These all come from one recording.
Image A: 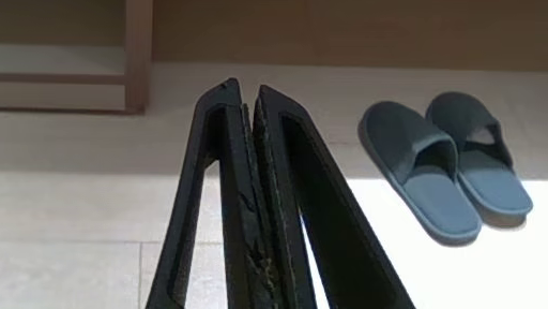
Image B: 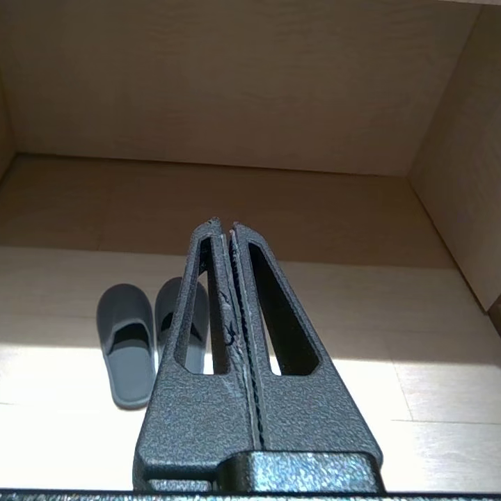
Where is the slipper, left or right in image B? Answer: left
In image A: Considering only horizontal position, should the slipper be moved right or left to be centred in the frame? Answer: left
